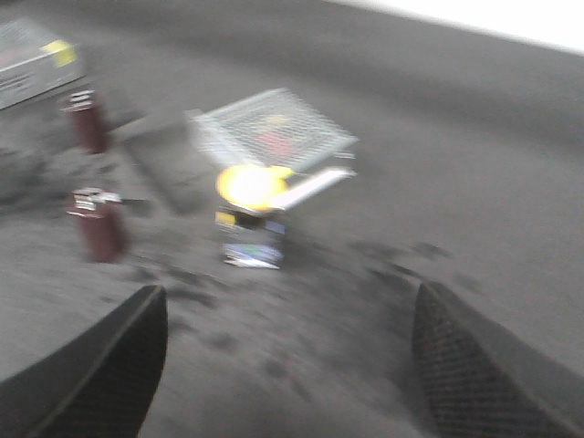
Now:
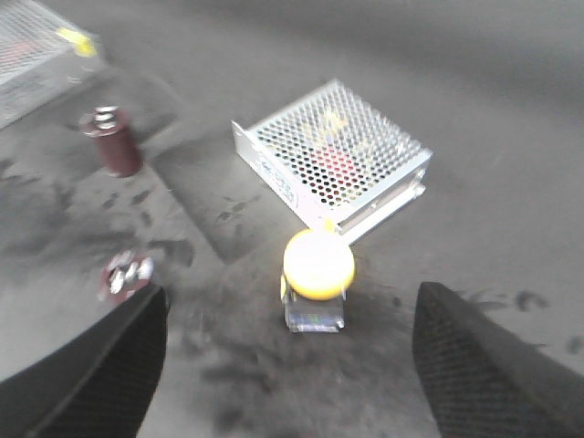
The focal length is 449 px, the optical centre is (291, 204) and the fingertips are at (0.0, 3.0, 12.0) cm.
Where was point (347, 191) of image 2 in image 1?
[285, 160]
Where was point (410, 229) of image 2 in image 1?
[339, 200]
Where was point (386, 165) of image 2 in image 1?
[320, 145]
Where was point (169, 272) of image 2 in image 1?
[130, 221]
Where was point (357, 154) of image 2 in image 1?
[295, 138]
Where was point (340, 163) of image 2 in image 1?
[280, 144]
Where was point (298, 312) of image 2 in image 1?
[238, 242]
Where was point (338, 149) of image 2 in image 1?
[279, 134]
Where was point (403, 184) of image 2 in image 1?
[335, 163]
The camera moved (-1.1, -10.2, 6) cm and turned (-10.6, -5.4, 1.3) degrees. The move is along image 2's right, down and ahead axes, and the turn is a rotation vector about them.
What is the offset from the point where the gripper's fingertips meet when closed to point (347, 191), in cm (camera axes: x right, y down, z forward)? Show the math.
In image 1: (285, 160)
Lens distortion: small
Corrected for the turn = (285, 160) rotated by (10.6, 5.4, -1.3) degrees = (326, 73)
Disparity in y = 73 - 191 = -118 px
Pixels from centre = 73 - 204 = -131 px
Depth = (focal length × move down - pixels from centre × move ahead) / disparity = (449 × (-10.2) - (-131) × 6) / (-118) = (-4579.8 - (-786)) / (-118) = -3793.8 / (-118) = 32.2 cm
Right of the camera = (x - centre x) × depth / focal length = (347 - 291) × 32.2 / 449 = 4.0 cm
Down from the camera = (y - centre y) × depth / focal length = (191 - 204) × 32.2 / 449 = -0.9 cm
Offset = (right, down, depth) - fingertips = (4.0, -0.9, 32.2) - (0.0, 3.0, 12.0) = (4.0, -3.9, 20.2) cm
Between the fingers? no
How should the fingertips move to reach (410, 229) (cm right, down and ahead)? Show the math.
In image 1: (339, 200)
Lens distortion: small
Corrected for the turn = (339, 200) rotated by (10.6, 5.4, -1.3) degrees = (383, 113)
Disparity in y = 113 - 229 = -116 px
Pixels from centre = 113 - 204 = -91 px
Depth = (focal length × move down - pixels from centre × move ahead) / disparity = (449 × (-10.2) - (-91) × 6) / (-116) = (-4579.8 - (-546)) / (-116) = -4033.8 / (-116) = 34.8 cm
Right of the camera = (x - centre x) × depth / focal length = (410 - 291) × 34.8 / 449 = 9.2 cm
Down from the camera = (y - centre y) × depth / focal length = (229 - 204) × 34.8 / 449 = 1.9 cm
Offset = (right, down, depth) - fingertips = (9.2, 1.9, 34.8) - (0.0, 3.0, 12.0) = (9.2, -1.1, 22.8) cm
Between the fingers? no
